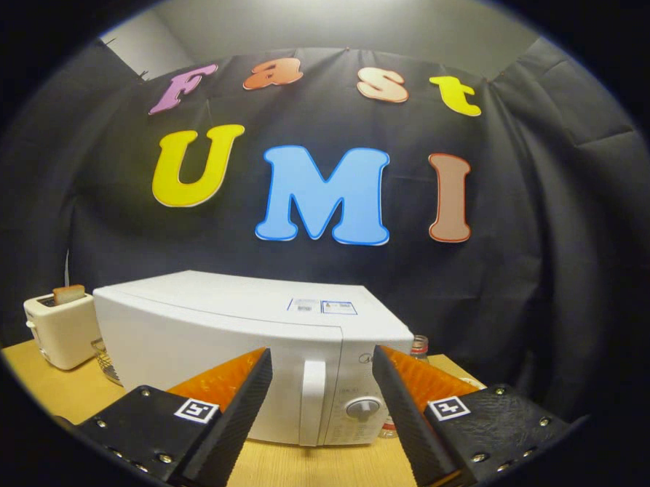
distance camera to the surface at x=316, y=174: 58.5 cm
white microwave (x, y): x=230, y=334
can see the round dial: yes
